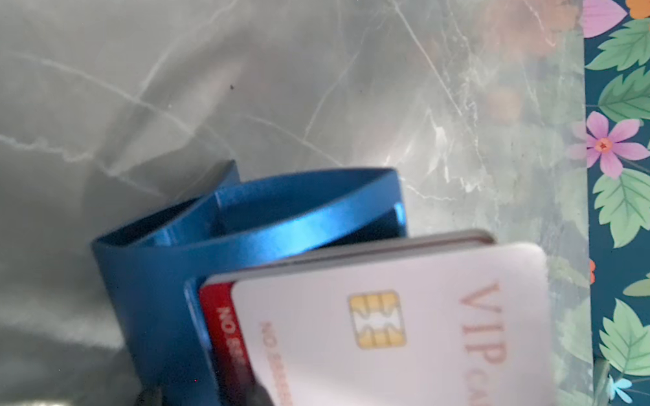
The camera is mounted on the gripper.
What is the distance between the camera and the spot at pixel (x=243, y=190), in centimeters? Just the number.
9.9

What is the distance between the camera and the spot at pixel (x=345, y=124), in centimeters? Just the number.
14.9

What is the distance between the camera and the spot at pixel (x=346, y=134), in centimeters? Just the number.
14.9

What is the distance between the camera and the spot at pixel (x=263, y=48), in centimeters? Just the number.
11.5

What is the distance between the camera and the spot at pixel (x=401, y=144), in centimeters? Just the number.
17.9

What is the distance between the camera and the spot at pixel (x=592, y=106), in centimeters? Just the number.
51.3

